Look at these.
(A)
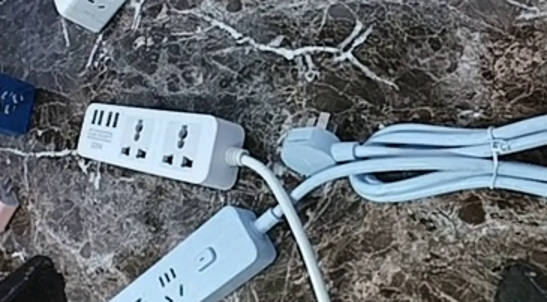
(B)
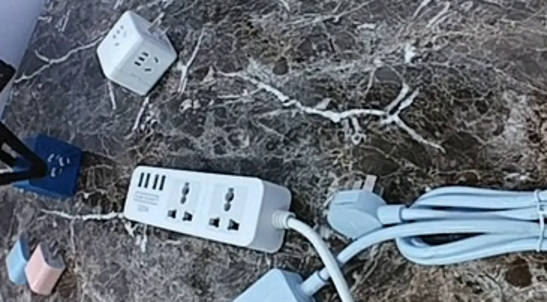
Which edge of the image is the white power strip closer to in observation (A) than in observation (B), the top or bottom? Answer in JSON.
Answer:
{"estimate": "top"}
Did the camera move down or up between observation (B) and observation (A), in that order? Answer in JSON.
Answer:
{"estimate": "down"}
